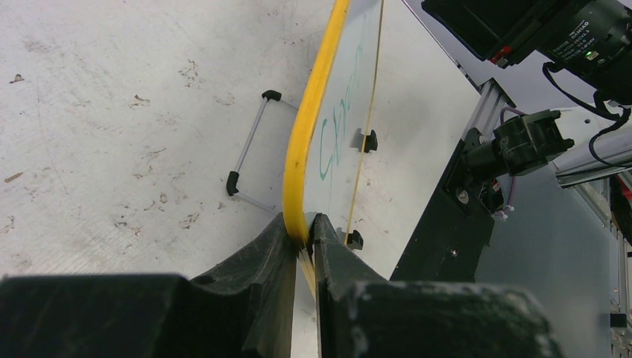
Along the camera's viewing axis, point (x=419, y=60) is 63 cm out.
Comparing how far point (x=89, y=259) and point (x=89, y=51) are from the camera, the nearer is point (x=89, y=259).
Seen from the camera, point (x=420, y=244) lies at a depth of 47 cm.
Seen from the camera, point (x=97, y=250) lies at a depth of 27 cm.
From point (x=419, y=60) to point (x=89, y=259) it is 62 cm.
